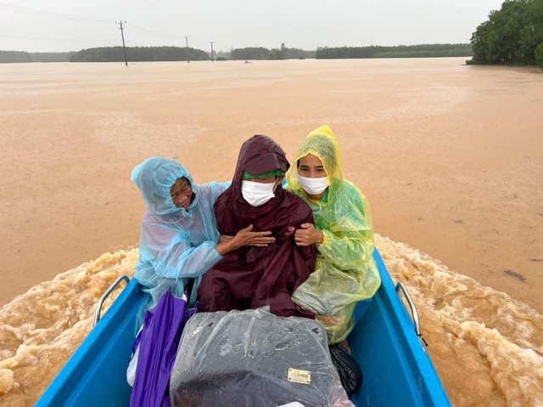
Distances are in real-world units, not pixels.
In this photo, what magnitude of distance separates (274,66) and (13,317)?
4242 cm

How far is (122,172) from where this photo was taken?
664 centimetres

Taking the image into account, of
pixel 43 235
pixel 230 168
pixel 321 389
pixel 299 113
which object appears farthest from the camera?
pixel 299 113

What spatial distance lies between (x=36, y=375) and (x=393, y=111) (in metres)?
11.0

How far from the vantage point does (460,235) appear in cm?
443

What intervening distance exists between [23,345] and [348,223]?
2.82m

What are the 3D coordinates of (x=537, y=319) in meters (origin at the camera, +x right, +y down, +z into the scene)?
(2.34, 1.01, 3.08)

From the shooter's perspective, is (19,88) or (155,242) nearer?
(155,242)

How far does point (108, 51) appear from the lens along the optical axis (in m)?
70.8

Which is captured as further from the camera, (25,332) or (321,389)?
(25,332)

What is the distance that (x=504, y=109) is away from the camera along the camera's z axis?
11.1 m

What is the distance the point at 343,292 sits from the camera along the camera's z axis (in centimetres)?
207

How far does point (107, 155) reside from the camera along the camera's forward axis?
296 inches

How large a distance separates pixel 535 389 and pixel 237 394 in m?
2.25

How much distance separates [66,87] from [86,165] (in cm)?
1658

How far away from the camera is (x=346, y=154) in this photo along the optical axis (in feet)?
24.1

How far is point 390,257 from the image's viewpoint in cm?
404

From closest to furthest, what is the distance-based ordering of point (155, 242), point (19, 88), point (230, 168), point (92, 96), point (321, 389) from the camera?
point (321, 389), point (155, 242), point (230, 168), point (92, 96), point (19, 88)

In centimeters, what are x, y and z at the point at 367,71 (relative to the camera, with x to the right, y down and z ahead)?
(792, -1082, 2880)

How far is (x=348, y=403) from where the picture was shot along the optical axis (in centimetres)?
135

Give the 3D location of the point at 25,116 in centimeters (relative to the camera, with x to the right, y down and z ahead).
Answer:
(-790, -278, 1126)

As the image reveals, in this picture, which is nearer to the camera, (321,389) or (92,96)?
(321,389)

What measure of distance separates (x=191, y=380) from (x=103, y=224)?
4053 mm
